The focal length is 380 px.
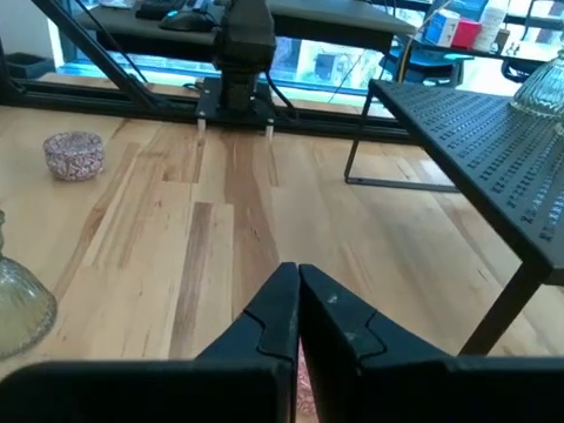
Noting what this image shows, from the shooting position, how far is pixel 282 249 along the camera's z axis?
0.38 metres

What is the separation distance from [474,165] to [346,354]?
0.841ft

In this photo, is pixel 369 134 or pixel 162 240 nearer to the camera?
pixel 162 240

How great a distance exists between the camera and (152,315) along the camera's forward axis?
0.957ft

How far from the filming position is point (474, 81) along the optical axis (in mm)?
3077

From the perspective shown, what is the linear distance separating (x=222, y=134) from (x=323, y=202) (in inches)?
8.42

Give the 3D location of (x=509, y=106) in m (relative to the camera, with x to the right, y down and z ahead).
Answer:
(0.254, -0.118, 0.438)

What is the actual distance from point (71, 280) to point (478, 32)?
238.1 centimetres

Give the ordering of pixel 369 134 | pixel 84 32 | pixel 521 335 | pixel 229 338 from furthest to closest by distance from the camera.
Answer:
pixel 369 134 > pixel 84 32 > pixel 521 335 > pixel 229 338

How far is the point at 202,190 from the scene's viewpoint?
1.470 ft

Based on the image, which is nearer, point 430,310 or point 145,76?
point 430,310

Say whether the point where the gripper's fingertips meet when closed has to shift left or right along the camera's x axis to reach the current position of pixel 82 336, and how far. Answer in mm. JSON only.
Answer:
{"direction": "left", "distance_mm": 149}

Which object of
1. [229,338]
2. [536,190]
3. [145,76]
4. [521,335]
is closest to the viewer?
[229,338]

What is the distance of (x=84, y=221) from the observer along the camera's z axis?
370mm

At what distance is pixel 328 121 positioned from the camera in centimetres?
66.4

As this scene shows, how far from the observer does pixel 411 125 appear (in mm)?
345

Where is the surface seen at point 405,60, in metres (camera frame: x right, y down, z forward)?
(0.764, -0.934, 2.403)

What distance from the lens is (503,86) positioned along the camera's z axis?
310.1cm

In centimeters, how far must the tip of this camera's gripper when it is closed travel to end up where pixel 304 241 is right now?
29.0

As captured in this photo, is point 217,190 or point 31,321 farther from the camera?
point 217,190

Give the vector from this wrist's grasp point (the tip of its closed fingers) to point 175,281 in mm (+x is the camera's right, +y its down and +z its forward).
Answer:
(-97, 41, 216)

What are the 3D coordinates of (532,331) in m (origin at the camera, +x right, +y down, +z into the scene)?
(0.220, 0.106, 0.342)

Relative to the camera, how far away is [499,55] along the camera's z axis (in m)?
2.18

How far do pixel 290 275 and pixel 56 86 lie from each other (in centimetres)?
65.8

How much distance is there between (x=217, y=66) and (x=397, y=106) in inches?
12.22

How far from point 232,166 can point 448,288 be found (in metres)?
0.29

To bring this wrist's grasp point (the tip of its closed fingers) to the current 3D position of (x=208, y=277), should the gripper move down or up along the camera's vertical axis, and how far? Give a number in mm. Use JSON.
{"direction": "down", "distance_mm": 39}
